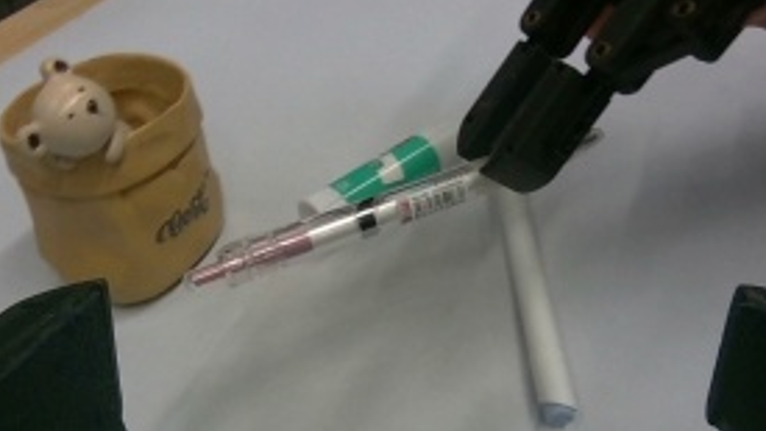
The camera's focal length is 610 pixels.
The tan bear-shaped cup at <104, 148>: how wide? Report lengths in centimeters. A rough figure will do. About 7 centimeters across.
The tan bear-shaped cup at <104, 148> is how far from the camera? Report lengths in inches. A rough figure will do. Around 8 inches.
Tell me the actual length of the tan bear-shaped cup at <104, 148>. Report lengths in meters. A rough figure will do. Best guess, 0.10 meters.
